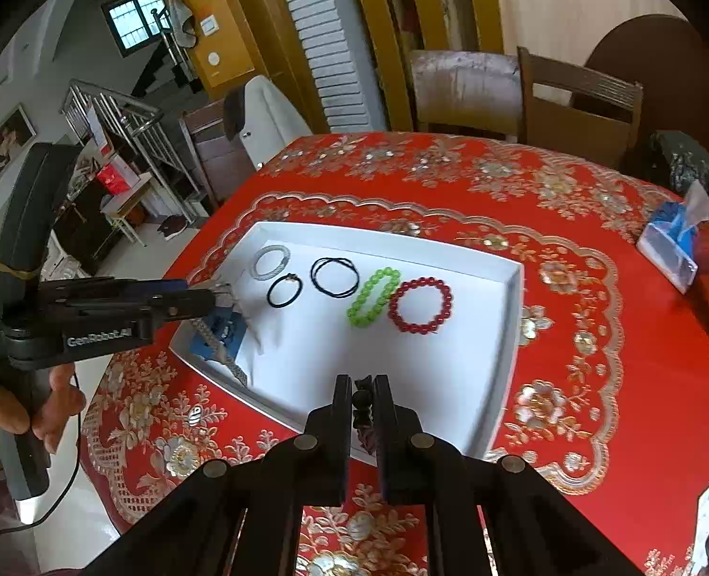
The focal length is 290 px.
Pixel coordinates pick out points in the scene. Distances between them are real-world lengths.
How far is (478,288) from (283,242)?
25.7cm

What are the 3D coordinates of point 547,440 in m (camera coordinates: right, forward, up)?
(0.159, 0.178, -0.122)

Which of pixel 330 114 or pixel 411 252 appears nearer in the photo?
pixel 411 252

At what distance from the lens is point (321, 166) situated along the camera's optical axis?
51.7cm

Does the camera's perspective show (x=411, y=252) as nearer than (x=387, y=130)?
Yes

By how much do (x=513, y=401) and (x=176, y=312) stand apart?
261mm

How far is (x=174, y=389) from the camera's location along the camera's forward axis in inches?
11.44

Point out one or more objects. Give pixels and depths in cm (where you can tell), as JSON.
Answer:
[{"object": "tissue pack", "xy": [671, 249]}, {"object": "blue holder", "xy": [227, 329], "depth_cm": 29.6}]

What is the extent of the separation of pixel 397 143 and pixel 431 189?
18.2 cm

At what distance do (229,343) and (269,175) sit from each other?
38.7 centimetres

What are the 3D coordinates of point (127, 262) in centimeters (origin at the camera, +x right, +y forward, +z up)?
(-213.1, 214.8, 28.3)

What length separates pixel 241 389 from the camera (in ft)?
0.887

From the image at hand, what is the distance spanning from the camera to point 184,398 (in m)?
0.279

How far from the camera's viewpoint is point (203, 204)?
2.024 m

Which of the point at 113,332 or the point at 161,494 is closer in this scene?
the point at 113,332

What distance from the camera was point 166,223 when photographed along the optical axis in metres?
2.238

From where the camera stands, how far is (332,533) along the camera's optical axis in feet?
0.568

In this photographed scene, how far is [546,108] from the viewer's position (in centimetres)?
56.2
